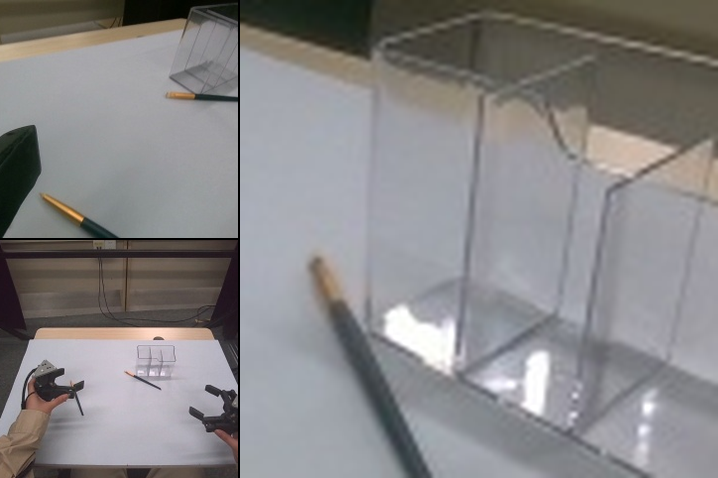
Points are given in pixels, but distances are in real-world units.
Distance (point <429, 292>, point <443, 466>): 5.8 centimeters.
depth reading for point <251, 67>: 60.6 centimeters.
point <429, 292> z distance from camera: 32.7 centimeters.
point <523, 396> depth: 31.8 centimeters.
depth reading for point <443, 466>: 29.5 centimeters.
measured depth of point <457, 194>: 30.6 centimeters.
point <631, 353> z distance from camera: 28.9 centimeters.
